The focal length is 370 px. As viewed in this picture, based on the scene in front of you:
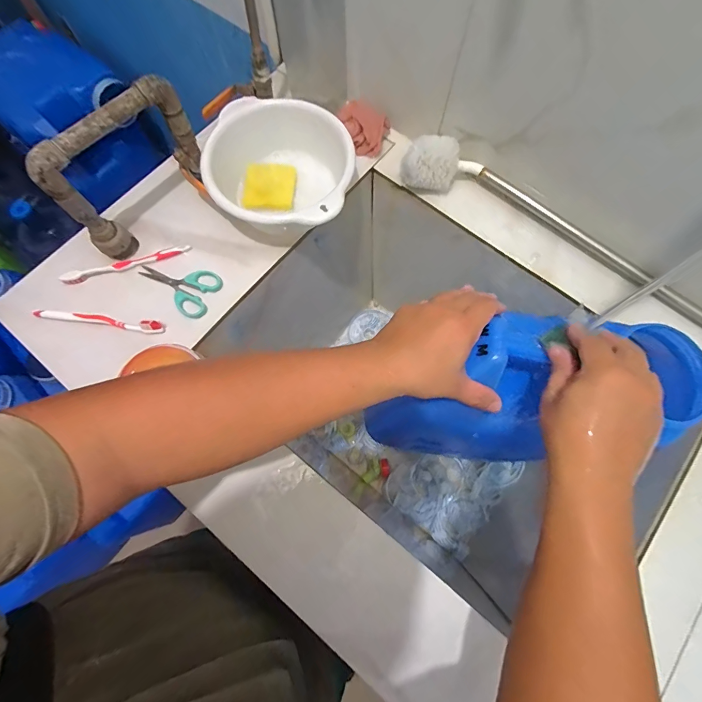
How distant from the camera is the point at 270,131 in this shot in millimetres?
548

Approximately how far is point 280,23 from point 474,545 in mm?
1048

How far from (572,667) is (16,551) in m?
0.332

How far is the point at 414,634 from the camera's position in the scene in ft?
1.299

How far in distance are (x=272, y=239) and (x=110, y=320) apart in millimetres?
249

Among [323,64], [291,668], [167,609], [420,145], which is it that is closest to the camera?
[167,609]

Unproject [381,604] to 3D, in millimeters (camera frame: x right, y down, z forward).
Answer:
(33, 280, 407)

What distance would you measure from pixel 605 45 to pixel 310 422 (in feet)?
1.542

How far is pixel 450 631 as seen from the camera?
0.396 m

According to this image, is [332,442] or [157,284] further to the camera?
[332,442]

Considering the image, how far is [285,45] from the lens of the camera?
65.2cm

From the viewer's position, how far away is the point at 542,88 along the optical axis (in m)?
0.428

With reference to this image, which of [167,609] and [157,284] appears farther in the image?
[157,284]

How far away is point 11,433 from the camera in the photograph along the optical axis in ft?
0.692

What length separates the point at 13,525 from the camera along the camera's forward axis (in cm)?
19.6

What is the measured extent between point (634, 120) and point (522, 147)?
0.122 metres

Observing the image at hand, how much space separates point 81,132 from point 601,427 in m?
0.584

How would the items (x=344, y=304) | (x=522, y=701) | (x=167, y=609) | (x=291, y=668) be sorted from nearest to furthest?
1. (x=522, y=701)
2. (x=167, y=609)
3. (x=291, y=668)
4. (x=344, y=304)

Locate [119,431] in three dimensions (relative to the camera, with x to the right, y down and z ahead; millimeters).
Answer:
(-151, 52, 240)

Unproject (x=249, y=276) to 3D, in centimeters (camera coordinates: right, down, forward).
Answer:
(-14.6, -10.7, 53.1)

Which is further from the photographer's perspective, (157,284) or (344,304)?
(344,304)

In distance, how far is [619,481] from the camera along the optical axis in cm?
27.1

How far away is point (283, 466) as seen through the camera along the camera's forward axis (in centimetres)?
45.9
